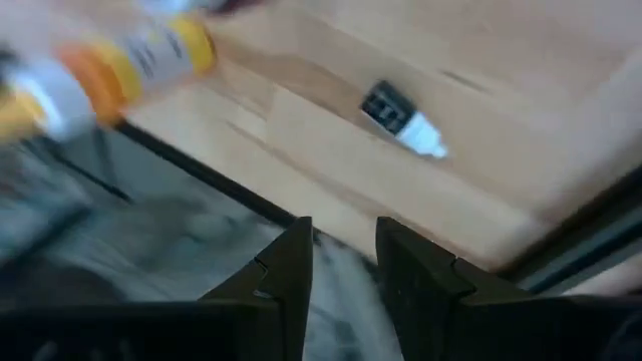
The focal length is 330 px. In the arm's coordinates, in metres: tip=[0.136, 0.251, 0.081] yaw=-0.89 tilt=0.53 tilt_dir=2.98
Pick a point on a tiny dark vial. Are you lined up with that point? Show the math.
Tiny dark vial: at (399, 118)
Going straight down, the gripper lands at: (399, 129)
Offset right in the picture: about 0.000 m
Offset up in the picture: about 0.004 m
Picture right, in the arm's axes = (cos(yaw), sin(yaw)) = (cos(-0.89), sin(-0.89)) = (0.629, -0.777)
Picture up, in the arm's axes = (-sin(yaw), cos(yaw)) = (0.777, 0.629)
Move = offset right * picture right + offset up * picture up = 0.000 * (0.629, -0.777) + 0.004 * (0.777, 0.629) = (0.003, 0.003) m
Target = tip + move = (0.136, 0.251) + (0.003, 0.003) = (0.139, 0.254) m
Distance to move = sqrt(0.003^2 + 0.003^2) = 0.004 m
Lined up (within 0.02 m)? 0.004 < 0.02, so yes
